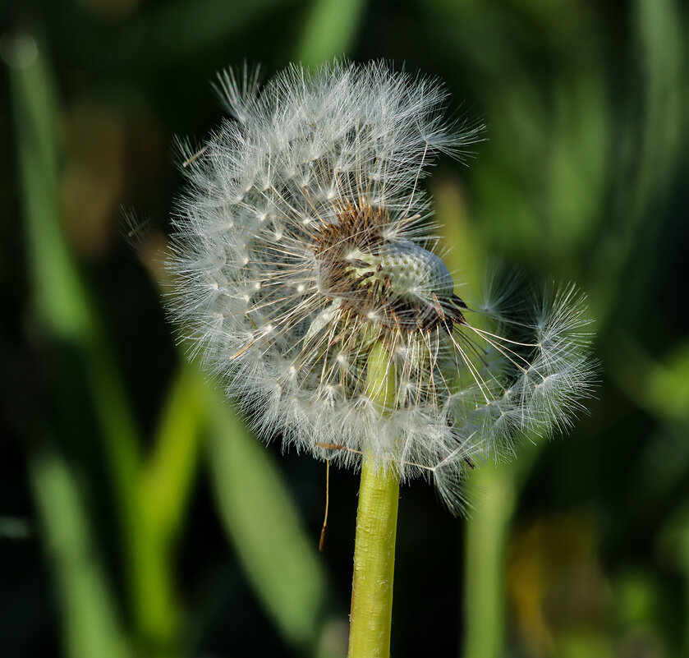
- Distance from the green stem at 373,565 to the green leaf at 264,529?
- 0.080 m
- Estimate the green leaf at 264,529's real width, not how big it looks in the image.
- 0.010 m
- How wide does the hand have to open to take the green stem at 373,565?
- 0.003 m
- What depth would a depth sensor at the camera report for the green stem at 373,565?
- 0.108 m
- In this picture, how far from the camera is the green leaf at 264,529?
- 0.186 m
